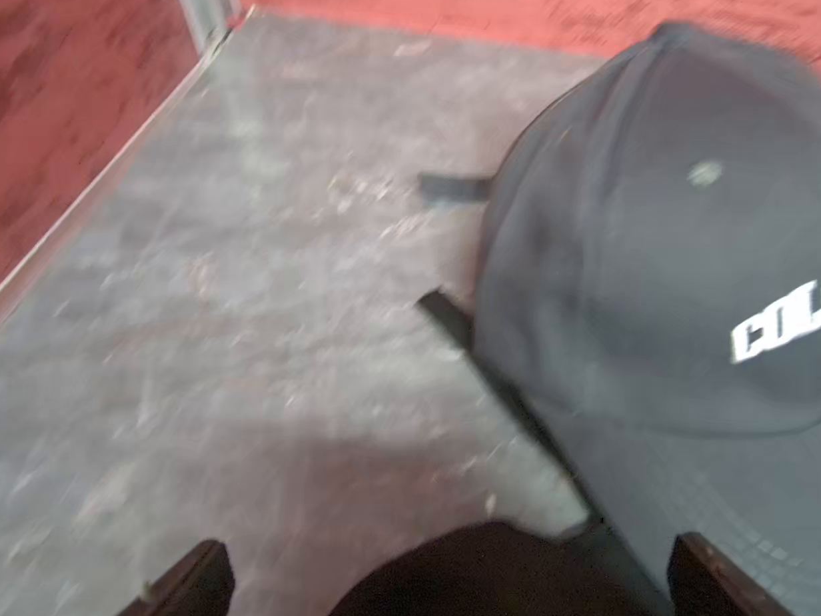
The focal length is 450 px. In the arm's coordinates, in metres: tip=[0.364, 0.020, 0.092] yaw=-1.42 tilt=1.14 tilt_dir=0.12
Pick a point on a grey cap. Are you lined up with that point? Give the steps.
Grey cap: pixel (678, 285)
Where the gripper would land, going straight down: (434, 608)
Offset right in the image ≈ 0.079 m
Offset up in the image ≈ 0.080 m
Image right, in the arm's axes = (cos(yaw), sin(yaw)) = (cos(-1.42), sin(-1.42)) = (0.150, -0.989)
Image up, in the arm's axes = (-sin(yaw), cos(yaw)) = (0.989, 0.150)
Move = offset right * image right + offset up * image up = 0.079 * (0.150, -0.989) + 0.080 * (0.989, 0.150) = (0.091, -0.066) m
Target = tip + move = (0.364, 0.020) + (0.091, -0.066) = (0.455, -0.046) m
Distance to move = sqrt(0.091^2 + (-0.066)^2) = 0.112 m
Lined up (within 0.02 m)? 0.112 >= 0.02, so no
